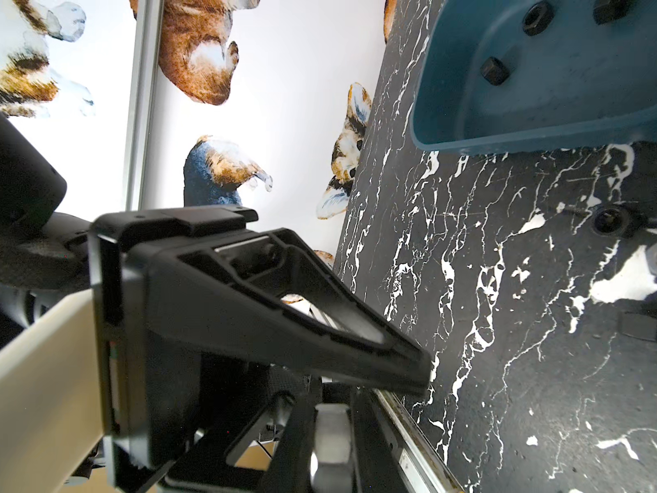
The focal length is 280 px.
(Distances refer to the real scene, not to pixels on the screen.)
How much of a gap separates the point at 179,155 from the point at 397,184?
16.88 inches

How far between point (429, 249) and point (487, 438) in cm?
19.1

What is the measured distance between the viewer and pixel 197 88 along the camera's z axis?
0.539 meters

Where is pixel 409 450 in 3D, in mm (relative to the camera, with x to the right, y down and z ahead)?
(97, 228, 326)

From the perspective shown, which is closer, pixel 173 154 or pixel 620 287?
pixel 620 287

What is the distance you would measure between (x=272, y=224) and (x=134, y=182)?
27.1 centimetres

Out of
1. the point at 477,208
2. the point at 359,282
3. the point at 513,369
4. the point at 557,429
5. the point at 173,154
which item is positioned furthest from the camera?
the point at 173,154

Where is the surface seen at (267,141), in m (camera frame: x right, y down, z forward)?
(-0.132, -0.211, 0.598)

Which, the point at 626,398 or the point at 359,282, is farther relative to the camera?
the point at 359,282

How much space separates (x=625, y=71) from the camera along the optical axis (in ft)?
0.633

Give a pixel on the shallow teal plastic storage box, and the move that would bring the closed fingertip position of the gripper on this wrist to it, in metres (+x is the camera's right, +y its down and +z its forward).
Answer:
[582,92], offset (0.200, -0.166, 0.122)

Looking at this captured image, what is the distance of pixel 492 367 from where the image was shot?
25.1cm

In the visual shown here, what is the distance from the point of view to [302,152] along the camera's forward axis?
626 millimetres

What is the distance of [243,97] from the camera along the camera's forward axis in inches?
22.28

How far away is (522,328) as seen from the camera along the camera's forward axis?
23.2 cm

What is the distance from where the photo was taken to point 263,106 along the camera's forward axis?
58.0 cm

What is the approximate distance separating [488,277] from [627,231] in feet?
0.352

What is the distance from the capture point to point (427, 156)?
1.254ft
